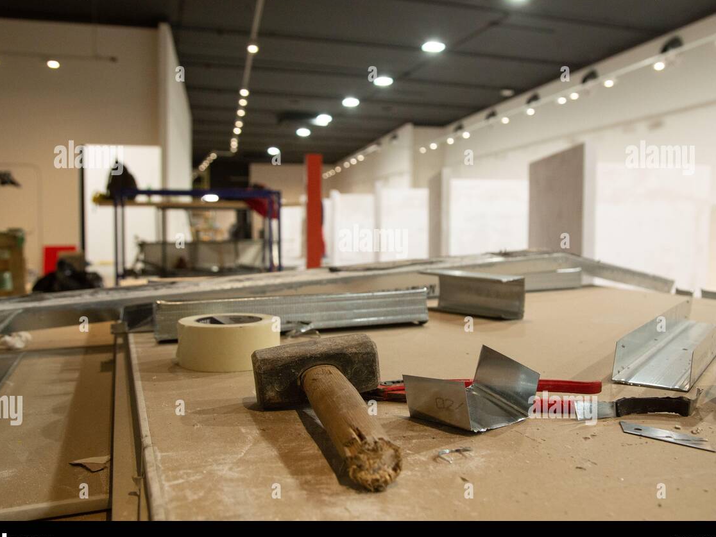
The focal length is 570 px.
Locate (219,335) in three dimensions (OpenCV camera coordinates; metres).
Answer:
(-0.32, 0.15, 1.30)

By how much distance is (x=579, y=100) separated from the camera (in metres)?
9.00

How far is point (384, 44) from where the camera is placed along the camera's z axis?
774cm

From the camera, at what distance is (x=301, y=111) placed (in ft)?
40.1

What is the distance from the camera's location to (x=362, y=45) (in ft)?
25.7

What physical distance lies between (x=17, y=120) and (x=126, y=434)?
7.22m

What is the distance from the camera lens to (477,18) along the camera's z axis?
6.71m

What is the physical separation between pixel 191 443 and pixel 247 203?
538cm

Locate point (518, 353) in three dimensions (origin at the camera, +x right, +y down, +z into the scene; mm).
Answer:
(422, 222, 1473)

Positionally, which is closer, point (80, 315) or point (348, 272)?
point (80, 315)

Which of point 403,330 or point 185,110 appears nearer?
point 403,330

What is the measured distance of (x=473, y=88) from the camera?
10.2 metres

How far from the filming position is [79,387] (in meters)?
1.45

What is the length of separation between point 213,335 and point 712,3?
722 centimetres

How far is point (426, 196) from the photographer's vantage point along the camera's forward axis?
31.0ft

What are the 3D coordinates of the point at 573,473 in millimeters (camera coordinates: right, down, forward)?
(285, 271, 741)

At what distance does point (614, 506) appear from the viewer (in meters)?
0.65

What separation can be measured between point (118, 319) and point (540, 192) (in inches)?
122

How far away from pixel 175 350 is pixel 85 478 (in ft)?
2.20

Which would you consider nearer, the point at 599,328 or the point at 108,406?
the point at 108,406

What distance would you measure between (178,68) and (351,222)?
4376mm
